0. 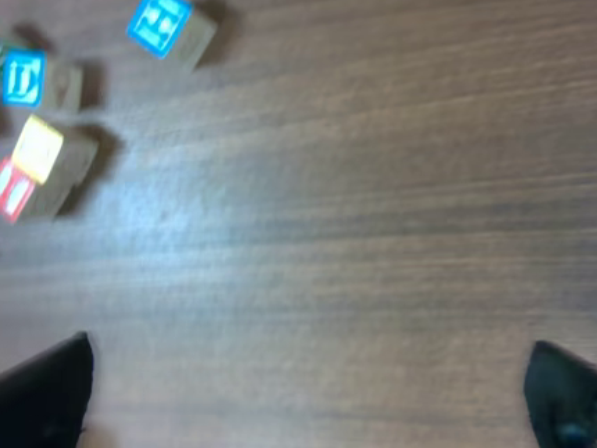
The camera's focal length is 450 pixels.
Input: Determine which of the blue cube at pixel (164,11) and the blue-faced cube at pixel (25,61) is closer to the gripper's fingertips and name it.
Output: blue cube
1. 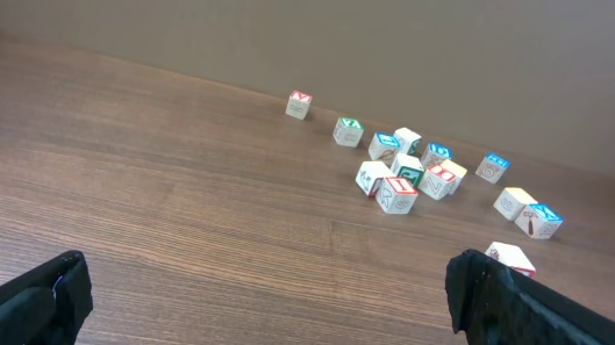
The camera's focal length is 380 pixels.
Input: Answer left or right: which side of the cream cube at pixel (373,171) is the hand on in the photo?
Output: left
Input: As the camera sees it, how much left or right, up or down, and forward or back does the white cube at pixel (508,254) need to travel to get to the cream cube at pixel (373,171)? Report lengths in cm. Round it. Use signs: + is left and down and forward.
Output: +11, -7, +8
